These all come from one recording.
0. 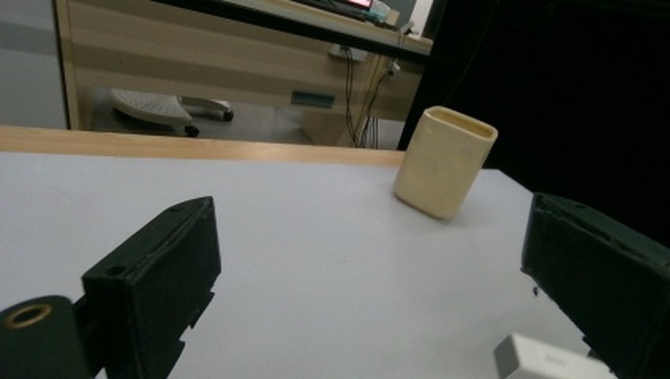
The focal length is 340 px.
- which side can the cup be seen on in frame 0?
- Right
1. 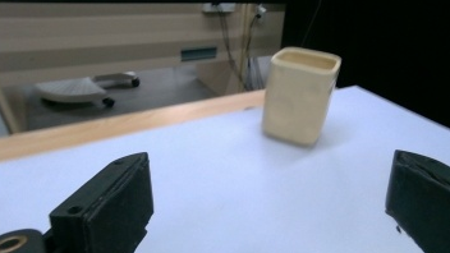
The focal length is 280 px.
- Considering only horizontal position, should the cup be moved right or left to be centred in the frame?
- Left
